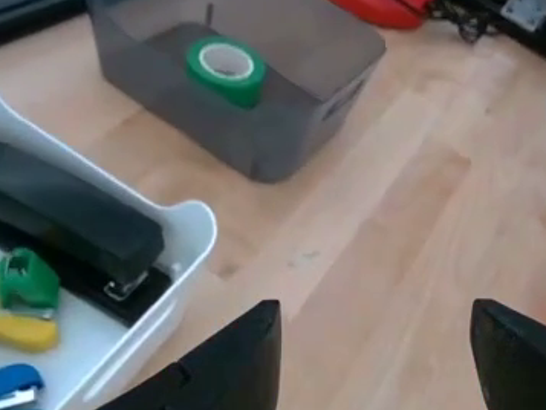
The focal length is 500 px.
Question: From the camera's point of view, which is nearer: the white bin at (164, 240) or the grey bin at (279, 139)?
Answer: the white bin

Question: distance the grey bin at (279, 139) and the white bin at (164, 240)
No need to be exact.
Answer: about 11 cm

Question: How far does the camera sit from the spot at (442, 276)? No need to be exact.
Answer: about 35 cm

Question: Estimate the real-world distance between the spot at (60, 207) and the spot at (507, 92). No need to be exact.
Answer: about 48 cm

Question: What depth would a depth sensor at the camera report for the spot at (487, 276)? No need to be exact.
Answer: about 36 cm

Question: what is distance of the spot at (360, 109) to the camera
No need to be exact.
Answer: about 46 cm

